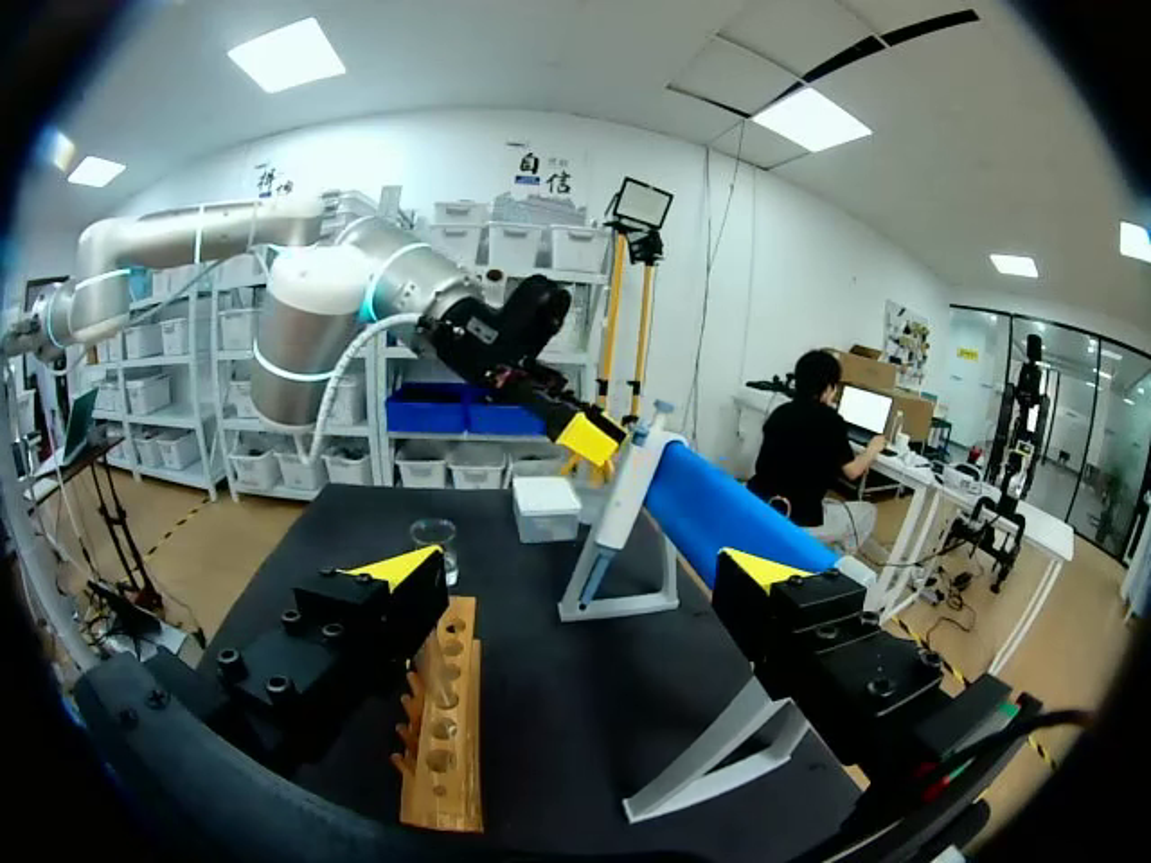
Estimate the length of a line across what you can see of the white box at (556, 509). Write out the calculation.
True span ≈ 11.3 cm
Opposite edges: (513, 509), (581, 509)
Apparent span = 581 - 513 = 68 px
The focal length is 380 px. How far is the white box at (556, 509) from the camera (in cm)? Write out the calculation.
Distance from the camera = focal length · true span / apparent span = 380 · 11.3 / 68 = 63.1 cm
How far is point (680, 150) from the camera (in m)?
2.205
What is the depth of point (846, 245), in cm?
270.5
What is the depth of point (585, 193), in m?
2.176
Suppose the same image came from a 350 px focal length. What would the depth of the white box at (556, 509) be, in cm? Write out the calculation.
Distance from the camera = focal length · true span / apparent span = 350 · 11.3 / 68 = 58.2 cm
